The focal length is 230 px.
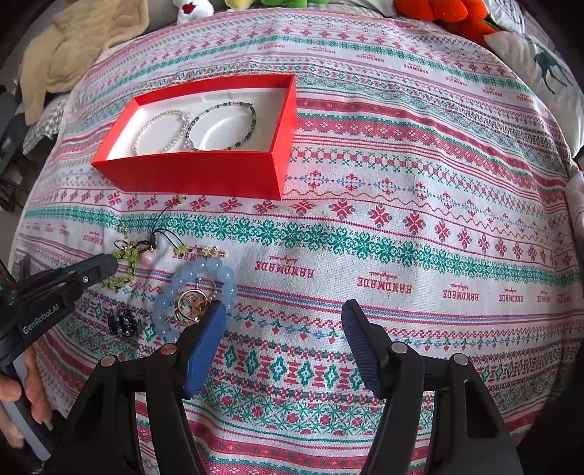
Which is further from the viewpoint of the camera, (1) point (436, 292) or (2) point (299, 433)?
(1) point (436, 292)

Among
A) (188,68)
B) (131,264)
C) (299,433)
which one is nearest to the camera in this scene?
(299,433)

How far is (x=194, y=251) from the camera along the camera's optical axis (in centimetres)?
16.6

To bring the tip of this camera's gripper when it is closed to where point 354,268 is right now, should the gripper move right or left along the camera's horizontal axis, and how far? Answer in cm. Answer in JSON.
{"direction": "right", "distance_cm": 4.7}

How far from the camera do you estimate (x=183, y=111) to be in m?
0.171

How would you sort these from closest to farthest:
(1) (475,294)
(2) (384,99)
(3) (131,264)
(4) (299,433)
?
1. (4) (299,433)
2. (1) (475,294)
3. (3) (131,264)
4. (2) (384,99)

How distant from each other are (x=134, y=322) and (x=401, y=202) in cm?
24.3

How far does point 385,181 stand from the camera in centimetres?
17.1

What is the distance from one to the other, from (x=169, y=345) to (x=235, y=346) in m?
0.077

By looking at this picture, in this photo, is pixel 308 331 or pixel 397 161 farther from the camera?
pixel 397 161

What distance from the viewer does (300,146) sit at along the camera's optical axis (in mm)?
191

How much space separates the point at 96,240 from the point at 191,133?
0.151 metres

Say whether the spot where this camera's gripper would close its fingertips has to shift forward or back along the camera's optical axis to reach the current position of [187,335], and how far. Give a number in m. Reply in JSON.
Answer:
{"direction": "back", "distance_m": 0.048}

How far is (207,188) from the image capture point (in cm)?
17.4

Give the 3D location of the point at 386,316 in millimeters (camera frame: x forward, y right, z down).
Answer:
(141, 70, 49)

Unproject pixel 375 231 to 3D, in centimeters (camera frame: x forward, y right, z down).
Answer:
(15.5, 6.6, -1.1)

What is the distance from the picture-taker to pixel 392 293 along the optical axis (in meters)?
0.144

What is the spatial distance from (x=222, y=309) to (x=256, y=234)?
7.1cm

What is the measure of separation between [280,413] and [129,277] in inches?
6.51

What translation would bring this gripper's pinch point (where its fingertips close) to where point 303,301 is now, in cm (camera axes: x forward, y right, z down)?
(1.7, 1.1, 0.0)

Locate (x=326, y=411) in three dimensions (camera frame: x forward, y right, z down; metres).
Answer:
(0.118, 0.027, 0.110)

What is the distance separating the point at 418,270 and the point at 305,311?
89mm

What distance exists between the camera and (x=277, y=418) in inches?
4.44

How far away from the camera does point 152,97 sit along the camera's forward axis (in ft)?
0.554

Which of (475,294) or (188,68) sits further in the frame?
(188,68)

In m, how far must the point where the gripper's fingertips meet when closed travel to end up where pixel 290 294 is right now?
0.021

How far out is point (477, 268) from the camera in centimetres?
14.2
